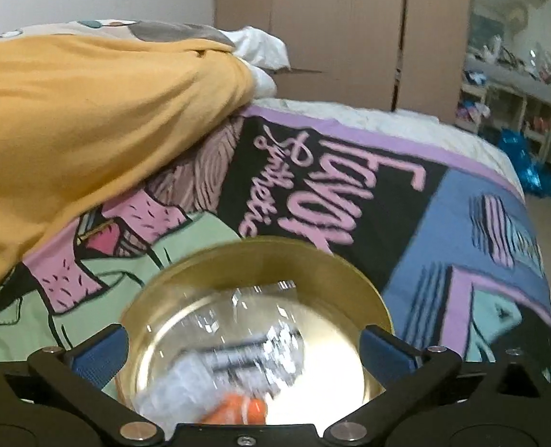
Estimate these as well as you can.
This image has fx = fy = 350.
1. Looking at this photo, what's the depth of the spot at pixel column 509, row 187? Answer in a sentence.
I'd say 0.738 metres.
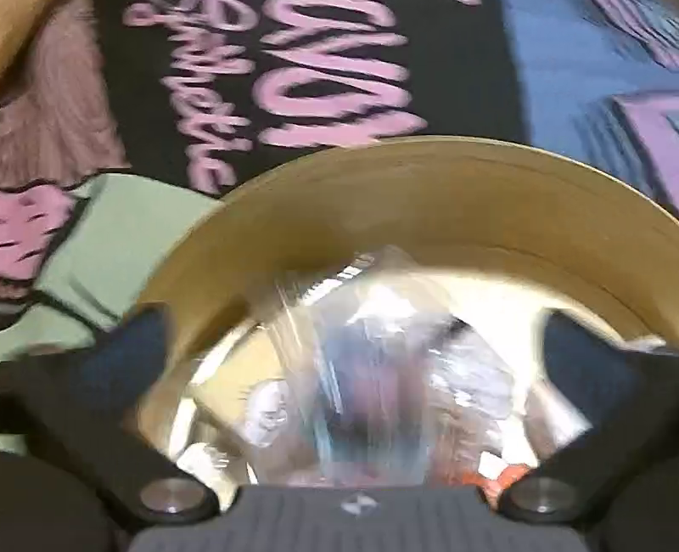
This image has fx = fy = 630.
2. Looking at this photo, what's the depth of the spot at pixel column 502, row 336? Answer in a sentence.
I'd say 0.316 metres.
